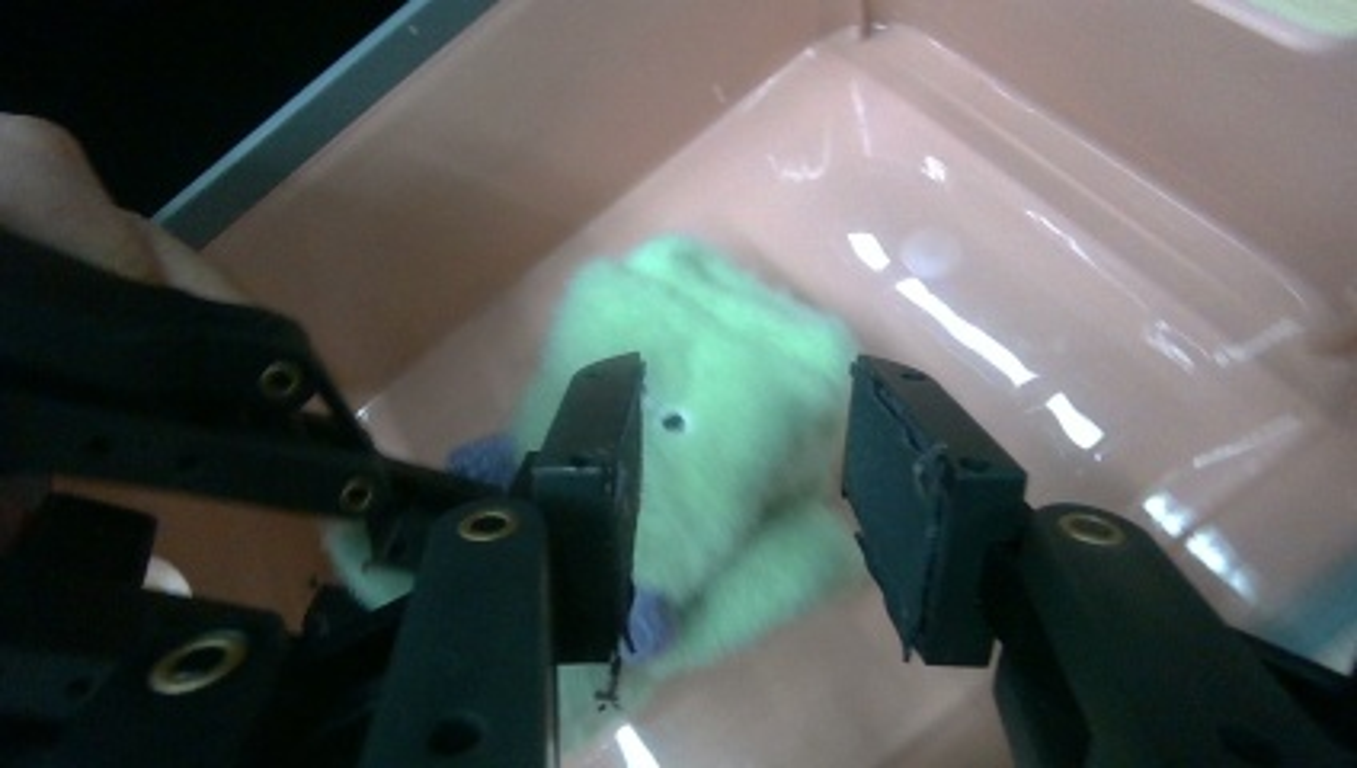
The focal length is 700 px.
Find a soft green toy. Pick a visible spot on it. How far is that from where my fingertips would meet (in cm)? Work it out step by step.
Where the fingertips would meet: pixel (732, 424), depth ≈ 11.2 cm
Soft green toy: pixel (747, 552), depth ≈ 14.3 cm
Ahead = object depth − fingertip depth = 14.3 − 11.2 = 3.1 cm
Right of the fingertips ≈ 0.6 cm
Down from the fingertips ≈ 2.8 cm
Straight-line distance = √(ahead² + right² + down²) = √(3.1² + 0.6² + 2.8²) = 4.2 cm
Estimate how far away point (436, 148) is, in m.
0.18
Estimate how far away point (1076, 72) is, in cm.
17.4
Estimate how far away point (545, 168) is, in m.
0.21
